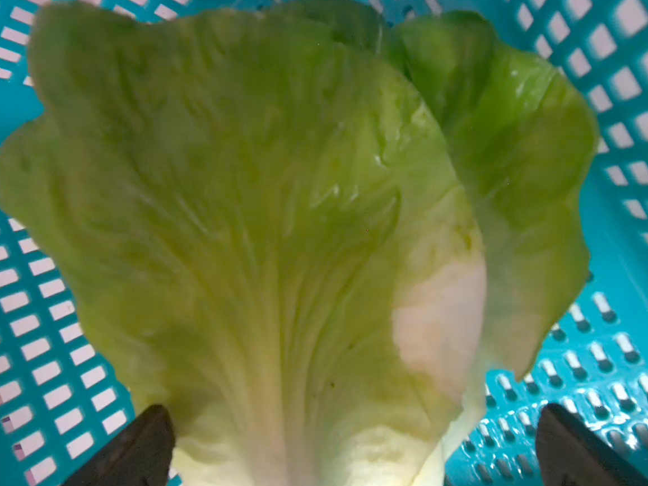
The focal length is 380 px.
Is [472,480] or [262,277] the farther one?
[472,480]

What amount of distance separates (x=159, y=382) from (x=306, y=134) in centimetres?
6.2

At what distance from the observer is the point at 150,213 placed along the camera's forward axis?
0.083m

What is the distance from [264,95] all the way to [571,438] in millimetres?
94

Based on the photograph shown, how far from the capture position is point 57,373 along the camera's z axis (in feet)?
0.616

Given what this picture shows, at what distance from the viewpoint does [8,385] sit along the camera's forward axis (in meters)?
0.174

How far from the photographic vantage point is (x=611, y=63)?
0.255 feet

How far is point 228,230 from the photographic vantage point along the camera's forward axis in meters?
0.081

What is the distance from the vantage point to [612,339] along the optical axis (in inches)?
5.06

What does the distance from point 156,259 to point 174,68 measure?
38 mm

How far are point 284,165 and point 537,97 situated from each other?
6.2 centimetres

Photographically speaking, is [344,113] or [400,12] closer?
[344,113]

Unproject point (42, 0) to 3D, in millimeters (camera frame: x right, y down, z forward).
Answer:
(-112, -91, 153)

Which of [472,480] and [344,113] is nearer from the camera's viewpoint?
[344,113]

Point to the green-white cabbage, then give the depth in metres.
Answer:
(255, 233), 0.080 metres

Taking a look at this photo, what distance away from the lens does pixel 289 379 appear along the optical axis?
81 millimetres

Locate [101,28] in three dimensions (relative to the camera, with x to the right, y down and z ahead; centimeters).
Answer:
(-4.7, -4.3, 8.1)

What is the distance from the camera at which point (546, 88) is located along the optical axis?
83mm
